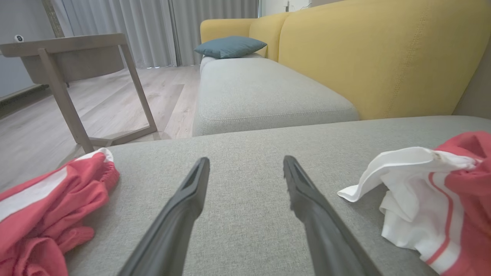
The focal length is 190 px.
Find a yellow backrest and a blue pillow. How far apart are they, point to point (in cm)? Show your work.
Yellow backrest: pixel (383, 50), depth ≈ 56.7 cm
Blue pillow: pixel (229, 45), depth ≈ 153.8 cm
Gap in the image plane ≈ 77.2 cm
Depth gap = 153.8 - 56.7 = 97.1 cm
Distance = √(gap in the image plane² + depth gap²) = √(77.2² + 97.1²) = 124.0 cm
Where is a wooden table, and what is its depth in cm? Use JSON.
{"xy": [65, 57], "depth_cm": 66.4}
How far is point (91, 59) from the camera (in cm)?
72.6
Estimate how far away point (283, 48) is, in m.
1.378
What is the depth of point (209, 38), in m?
2.534
